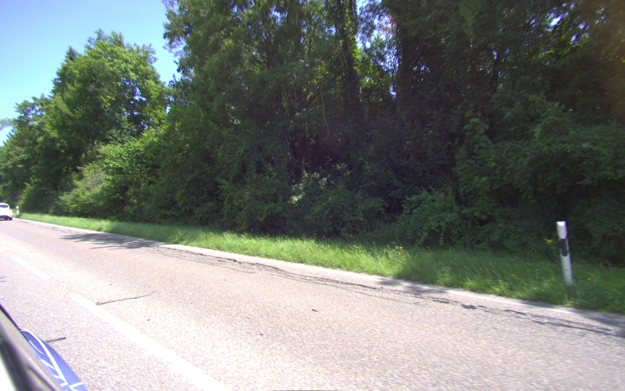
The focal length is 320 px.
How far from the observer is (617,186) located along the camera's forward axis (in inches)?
291

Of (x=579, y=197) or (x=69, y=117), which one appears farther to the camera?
(x=69, y=117)

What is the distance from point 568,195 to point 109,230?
17923 millimetres

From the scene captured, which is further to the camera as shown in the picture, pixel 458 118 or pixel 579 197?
pixel 458 118

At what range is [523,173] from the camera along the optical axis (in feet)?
25.8

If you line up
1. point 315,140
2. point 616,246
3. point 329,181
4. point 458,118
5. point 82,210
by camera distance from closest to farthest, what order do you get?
1. point 616,246
2. point 458,118
3. point 329,181
4. point 315,140
5. point 82,210

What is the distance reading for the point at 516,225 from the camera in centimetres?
837

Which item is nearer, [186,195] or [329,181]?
[329,181]

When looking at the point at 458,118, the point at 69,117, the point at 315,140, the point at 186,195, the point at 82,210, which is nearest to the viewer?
the point at 458,118

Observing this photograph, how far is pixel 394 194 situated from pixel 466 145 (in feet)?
10.4

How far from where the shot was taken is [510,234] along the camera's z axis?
8.41 m

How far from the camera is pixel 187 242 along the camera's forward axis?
10.8 meters

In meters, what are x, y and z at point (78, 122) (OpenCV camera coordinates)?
(-22.48, -6.88, 31.89)

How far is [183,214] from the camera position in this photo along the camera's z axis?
1874cm

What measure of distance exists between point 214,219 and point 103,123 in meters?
25.8

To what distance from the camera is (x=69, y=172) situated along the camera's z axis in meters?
42.5

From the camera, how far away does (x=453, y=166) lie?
452 inches

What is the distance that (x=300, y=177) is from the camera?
59.0 feet

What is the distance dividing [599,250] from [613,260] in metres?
0.31

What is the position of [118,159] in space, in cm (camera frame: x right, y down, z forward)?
(-1464, -265, 2516)

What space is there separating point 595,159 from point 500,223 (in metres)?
2.46

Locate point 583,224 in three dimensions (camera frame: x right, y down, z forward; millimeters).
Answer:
(6254, 655, 7374)

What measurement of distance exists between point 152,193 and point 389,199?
16.9 meters
